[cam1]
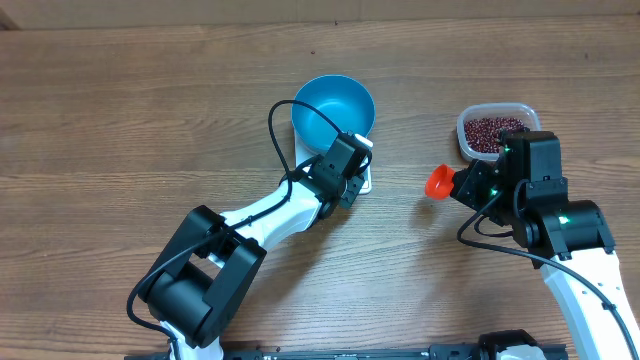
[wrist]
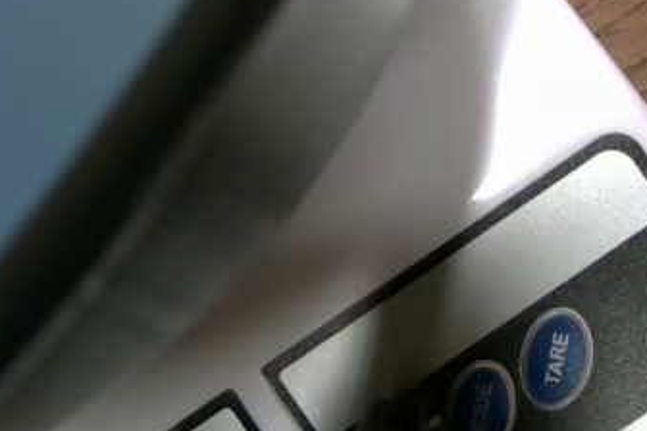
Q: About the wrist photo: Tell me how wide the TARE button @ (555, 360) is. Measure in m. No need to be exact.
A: 0.01 meters
